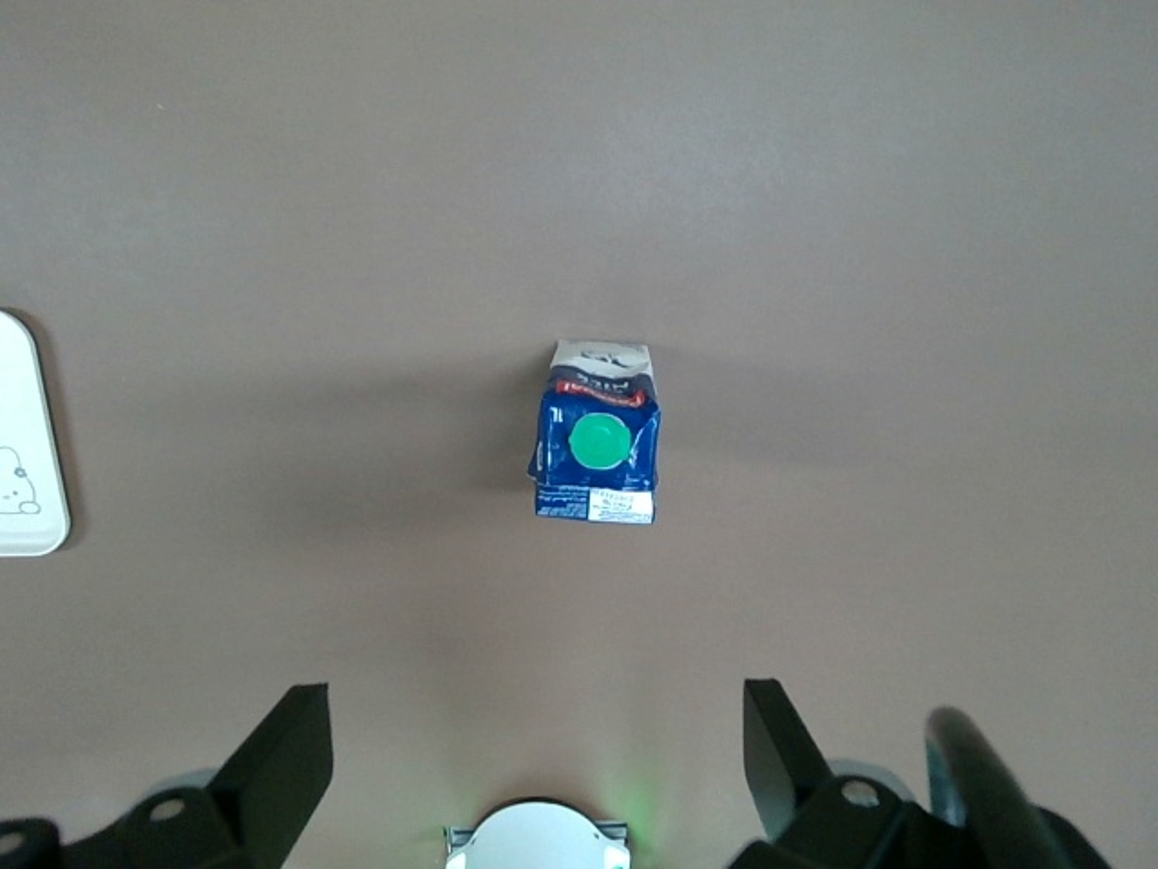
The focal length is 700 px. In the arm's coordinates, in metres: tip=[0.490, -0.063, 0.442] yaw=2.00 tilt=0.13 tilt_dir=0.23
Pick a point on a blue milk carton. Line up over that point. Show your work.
Blue milk carton: pixel (592, 462)
Going straight down, the gripper lands at: (570, 438)
Offset right in the image ≈ 0.013 m
Offset up in the image ≈ -0.013 m
Image right, in the arm's axes = (cos(yaw), sin(yaw)) = (cos(2.00), sin(2.00)) = (-0.416, 0.909)
Image up, in the arm's axes = (-sin(yaw), cos(yaw)) = (-0.909, -0.416)
Move = offset right × image right + offset up × image up = 0.013 × (-0.416, 0.909) + (-0.013) × (-0.909, -0.416) = (0.006, 0.017) m
Goal = tip + move = (0.490, -0.063) + (0.006, 0.017) = (0.496, -0.046) m
Distance to move = √(0.006² + 0.017²) = 0.018 m
Lined up before the move (within 0.02 m)? 0.018 < 0.02, so yes
